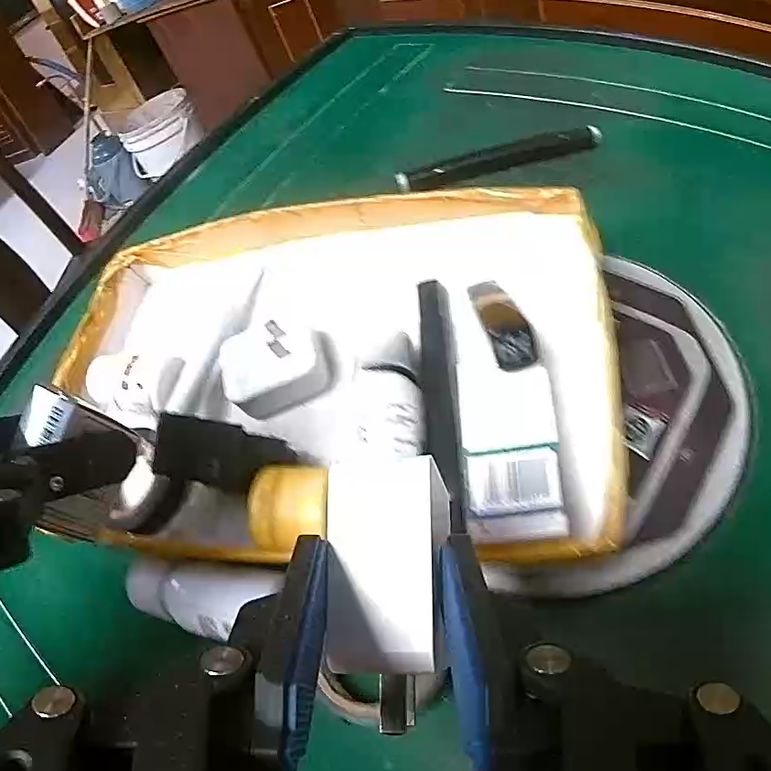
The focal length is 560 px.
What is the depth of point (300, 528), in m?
0.210
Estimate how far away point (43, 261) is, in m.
2.062
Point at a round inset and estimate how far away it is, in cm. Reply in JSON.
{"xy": [688, 411], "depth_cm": 23.0}
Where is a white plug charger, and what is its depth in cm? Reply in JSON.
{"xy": [276, 367], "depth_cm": 26.8}
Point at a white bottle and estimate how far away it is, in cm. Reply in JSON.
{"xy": [194, 598], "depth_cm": 21.5}
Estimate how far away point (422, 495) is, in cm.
12.1
